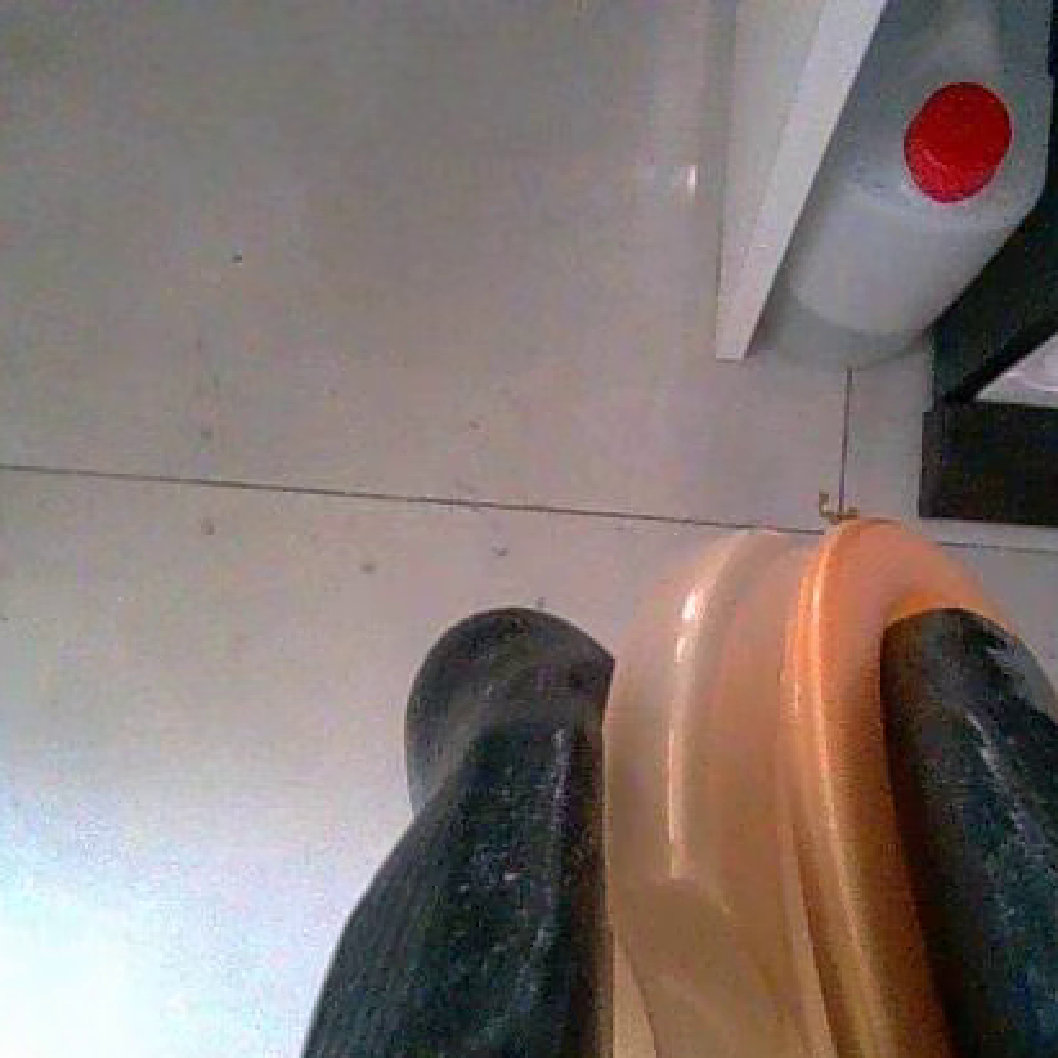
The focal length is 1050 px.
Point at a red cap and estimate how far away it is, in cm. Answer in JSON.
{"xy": [958, 135], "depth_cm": 46.0}
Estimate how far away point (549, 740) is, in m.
0.074
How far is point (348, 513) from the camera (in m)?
0.647
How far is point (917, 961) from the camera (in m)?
0.069
